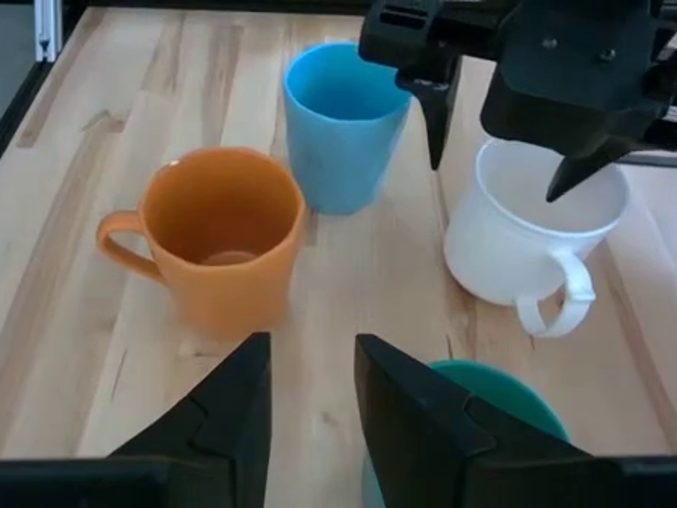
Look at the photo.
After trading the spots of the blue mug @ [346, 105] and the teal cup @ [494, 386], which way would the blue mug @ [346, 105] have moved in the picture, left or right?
Right

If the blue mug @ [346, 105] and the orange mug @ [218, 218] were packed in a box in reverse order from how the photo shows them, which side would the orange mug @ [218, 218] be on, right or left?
Right

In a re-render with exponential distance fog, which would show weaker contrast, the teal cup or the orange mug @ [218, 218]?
The orange mug

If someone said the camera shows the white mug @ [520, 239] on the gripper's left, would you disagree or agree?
Disagree

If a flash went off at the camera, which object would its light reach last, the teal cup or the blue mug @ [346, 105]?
The blue mug

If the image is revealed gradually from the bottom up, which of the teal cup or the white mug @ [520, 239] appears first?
The teal cup

